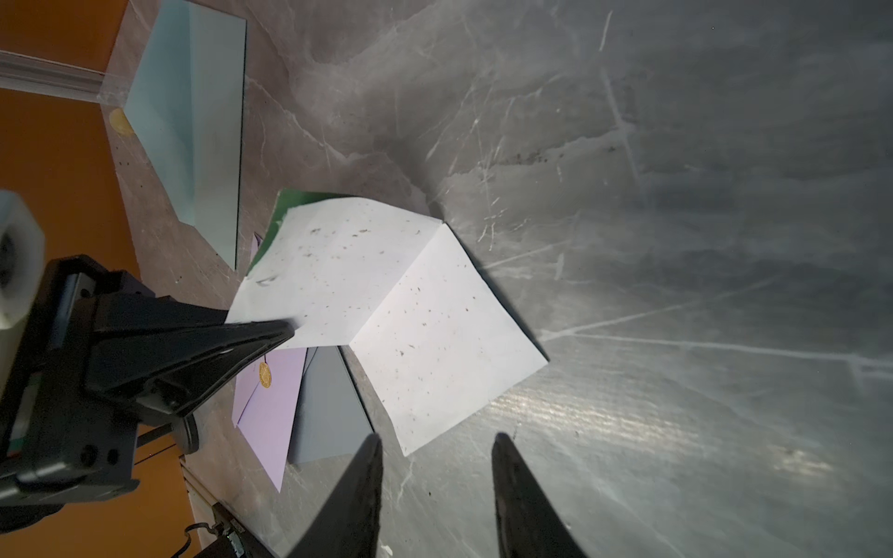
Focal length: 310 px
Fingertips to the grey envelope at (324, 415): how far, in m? 0.219 metres
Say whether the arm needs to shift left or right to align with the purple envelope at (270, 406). left
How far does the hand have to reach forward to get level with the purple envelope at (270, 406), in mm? 159 millimetres
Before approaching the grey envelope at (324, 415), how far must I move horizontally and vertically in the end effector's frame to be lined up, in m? left by 0.102 metres, down by 0.142 metres
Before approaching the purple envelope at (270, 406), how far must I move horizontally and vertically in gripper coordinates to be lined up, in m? left by 0.167 metres, down by 0.162 metres
